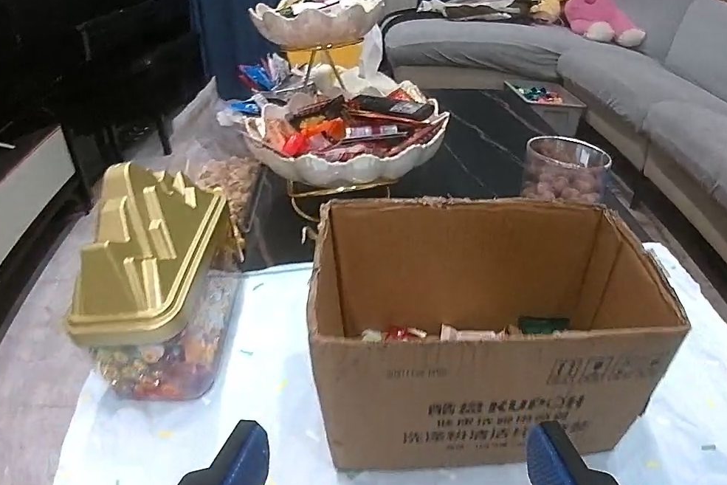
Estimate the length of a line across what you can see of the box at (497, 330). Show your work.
True span ≈ 20.0 cm
Edges: (496, 200), (499, 462)
Span in the image = √((499 − 496)² + (462 − 200)²) = 262 px
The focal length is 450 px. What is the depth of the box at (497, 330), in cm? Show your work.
Distance from the camera = focal length × true span ÷ span in the image = 450 × 20.0 ÷ 262 = 34.4 cm
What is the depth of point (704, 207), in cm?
100.8
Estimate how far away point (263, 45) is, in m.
2.160
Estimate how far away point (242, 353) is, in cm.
42.3
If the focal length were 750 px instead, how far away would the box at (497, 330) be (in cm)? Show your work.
Distance from the camera = focal length × true span ÷ span in the image = 750 × 20.0 ÷ 262 = 57.3 cm
